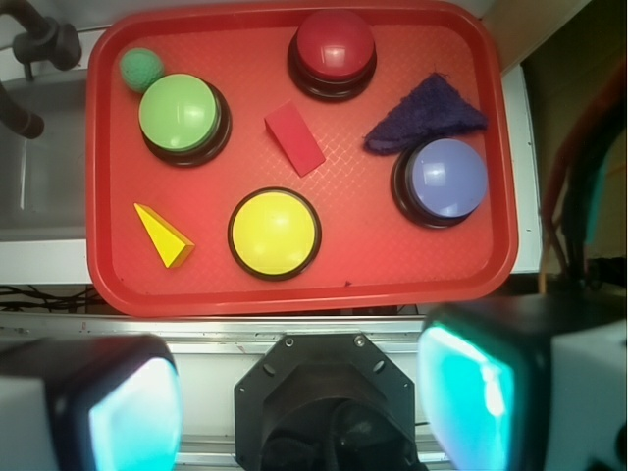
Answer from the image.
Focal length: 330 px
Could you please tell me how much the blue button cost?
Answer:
Sorry, the photo can't show that.
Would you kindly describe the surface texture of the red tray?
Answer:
The tray's surface has a fine, textured pattern across its base.
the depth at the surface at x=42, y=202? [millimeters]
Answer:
307 millimetres
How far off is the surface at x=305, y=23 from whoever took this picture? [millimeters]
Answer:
288 millimetres
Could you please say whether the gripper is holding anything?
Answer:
The gripper doesn't appear to be holding anything, as the space between its two fingers is empty.
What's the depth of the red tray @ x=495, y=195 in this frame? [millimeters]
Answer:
306 millimetres
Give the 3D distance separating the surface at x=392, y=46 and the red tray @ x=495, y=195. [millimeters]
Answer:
180 millimetres
